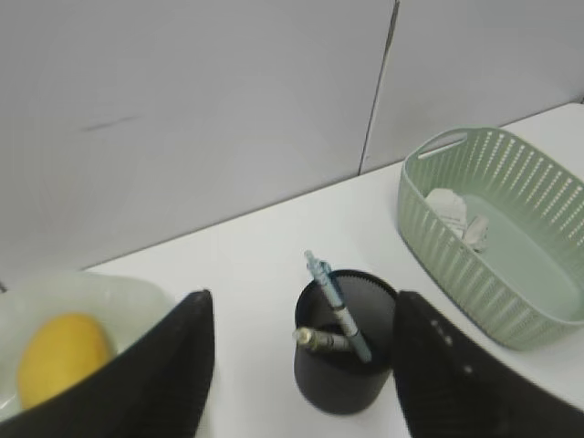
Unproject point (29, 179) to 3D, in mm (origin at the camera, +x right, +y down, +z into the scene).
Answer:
(-196, -18, 338)

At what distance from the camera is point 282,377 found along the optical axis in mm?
375

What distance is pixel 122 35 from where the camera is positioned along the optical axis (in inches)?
11.53

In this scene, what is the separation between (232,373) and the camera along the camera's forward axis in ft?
1.231

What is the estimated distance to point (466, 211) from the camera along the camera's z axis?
1.668ft

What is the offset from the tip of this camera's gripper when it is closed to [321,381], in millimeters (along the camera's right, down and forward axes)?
(18, 90, 197)

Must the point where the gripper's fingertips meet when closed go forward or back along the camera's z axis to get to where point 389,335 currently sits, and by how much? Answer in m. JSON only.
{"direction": "forward", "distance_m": 0.223}

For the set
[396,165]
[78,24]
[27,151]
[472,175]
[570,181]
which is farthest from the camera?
[396,165]

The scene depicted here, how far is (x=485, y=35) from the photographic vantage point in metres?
0.460

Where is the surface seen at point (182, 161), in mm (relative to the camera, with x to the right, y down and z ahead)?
(-96, -37, 394)

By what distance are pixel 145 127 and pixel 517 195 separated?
0.386 m

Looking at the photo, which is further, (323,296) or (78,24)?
(323,296)

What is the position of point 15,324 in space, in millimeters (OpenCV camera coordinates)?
(-213, 93, 350)

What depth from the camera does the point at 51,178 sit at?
34.6cm

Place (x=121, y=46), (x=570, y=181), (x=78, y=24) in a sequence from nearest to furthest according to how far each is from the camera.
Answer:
(x=78, y=24) → (x=121, y=46) → (x=570, y=181)

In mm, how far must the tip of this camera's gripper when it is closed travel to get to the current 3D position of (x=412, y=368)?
31

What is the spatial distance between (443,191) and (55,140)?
366 mm

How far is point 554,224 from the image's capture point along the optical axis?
463mm

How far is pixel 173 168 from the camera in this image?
1.297 ft

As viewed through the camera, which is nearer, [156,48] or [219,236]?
[156,48]

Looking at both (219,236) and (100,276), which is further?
(219,236)

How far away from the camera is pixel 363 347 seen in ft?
1.018

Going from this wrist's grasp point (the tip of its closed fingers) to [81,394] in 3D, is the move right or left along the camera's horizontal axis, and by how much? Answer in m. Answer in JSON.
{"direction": "left", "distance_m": 0.036}

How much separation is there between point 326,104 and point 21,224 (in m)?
0.280

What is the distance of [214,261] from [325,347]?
182mm

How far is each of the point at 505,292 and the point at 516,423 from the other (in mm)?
322

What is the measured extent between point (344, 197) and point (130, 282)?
0.250 metres
